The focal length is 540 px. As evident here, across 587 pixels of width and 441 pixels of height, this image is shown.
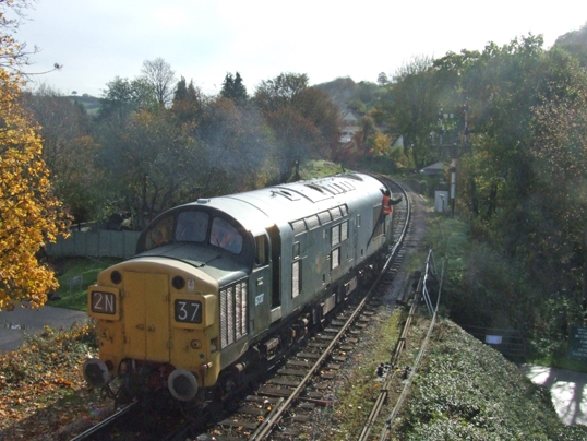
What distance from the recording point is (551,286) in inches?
993

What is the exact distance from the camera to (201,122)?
34.0 metres

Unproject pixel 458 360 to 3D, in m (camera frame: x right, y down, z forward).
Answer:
(4.11, 3.49, 13.65)

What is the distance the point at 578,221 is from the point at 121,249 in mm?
24347

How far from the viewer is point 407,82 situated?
201 ft

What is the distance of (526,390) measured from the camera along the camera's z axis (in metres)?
15.6

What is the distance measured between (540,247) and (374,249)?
10.1 metres

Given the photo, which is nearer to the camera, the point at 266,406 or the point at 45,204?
the point at 266,406

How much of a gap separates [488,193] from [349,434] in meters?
30.7

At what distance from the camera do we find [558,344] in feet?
71.4

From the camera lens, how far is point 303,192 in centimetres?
1427

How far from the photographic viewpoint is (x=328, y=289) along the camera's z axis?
14.8m

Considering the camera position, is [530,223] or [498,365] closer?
[498,365]

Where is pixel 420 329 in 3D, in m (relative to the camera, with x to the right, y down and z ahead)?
(3.63, 3.10, 15.63)

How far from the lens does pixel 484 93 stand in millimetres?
39342

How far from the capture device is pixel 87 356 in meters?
12.0

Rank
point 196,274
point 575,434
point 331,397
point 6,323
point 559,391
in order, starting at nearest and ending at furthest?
point 196,274
point 331,397
point 575,434
point 559,391
point 6,323

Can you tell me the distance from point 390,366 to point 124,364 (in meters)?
5.99

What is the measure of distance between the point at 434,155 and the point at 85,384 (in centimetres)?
5394

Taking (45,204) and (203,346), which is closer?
(203,346)

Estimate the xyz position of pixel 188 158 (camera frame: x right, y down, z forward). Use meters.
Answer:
(-5.65, -3.31, 29.11)

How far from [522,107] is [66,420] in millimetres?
27311

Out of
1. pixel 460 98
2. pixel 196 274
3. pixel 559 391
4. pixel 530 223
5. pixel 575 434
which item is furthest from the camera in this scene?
pixel 460 98
